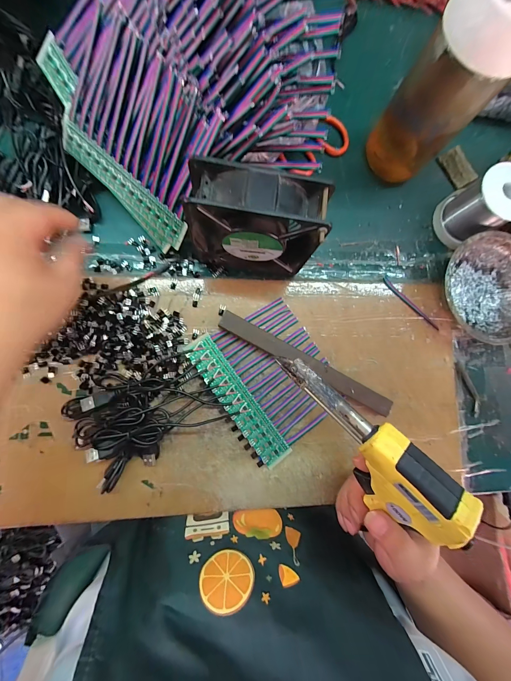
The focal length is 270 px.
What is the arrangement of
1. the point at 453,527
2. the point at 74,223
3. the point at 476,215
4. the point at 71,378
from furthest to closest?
the point at 476,215
the point at 71,378
the point at 74,223
the point at 453,527

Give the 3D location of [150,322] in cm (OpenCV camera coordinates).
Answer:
(-11.7, -2.0, 30.0)

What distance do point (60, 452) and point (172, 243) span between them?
0.250m

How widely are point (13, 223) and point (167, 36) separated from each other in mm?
189

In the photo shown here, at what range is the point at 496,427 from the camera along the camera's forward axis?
34.0 centimetres

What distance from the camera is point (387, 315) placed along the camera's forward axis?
33.4cm

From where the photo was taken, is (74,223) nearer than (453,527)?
No

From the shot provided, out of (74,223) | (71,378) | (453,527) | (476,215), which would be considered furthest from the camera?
(476,215)

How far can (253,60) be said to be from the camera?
0.203 m

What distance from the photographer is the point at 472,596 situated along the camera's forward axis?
0.900 ft

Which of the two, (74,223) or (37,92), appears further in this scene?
(37,92)

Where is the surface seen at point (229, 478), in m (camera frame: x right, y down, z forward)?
(-0.029, 0.153, 0.298)

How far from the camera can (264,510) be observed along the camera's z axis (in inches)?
11.49

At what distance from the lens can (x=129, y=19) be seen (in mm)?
220

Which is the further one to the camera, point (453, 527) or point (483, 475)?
point (483, 475)

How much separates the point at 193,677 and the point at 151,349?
25.2 centimetres

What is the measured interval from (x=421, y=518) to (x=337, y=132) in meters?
0.424

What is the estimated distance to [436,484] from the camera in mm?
186

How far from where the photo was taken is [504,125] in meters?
0.395

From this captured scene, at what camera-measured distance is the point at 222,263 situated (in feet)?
1.027

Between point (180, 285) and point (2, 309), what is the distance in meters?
0.160

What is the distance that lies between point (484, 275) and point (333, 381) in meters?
0.252

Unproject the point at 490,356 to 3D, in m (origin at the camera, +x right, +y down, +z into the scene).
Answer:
(0.303, 0.021, 0.349)
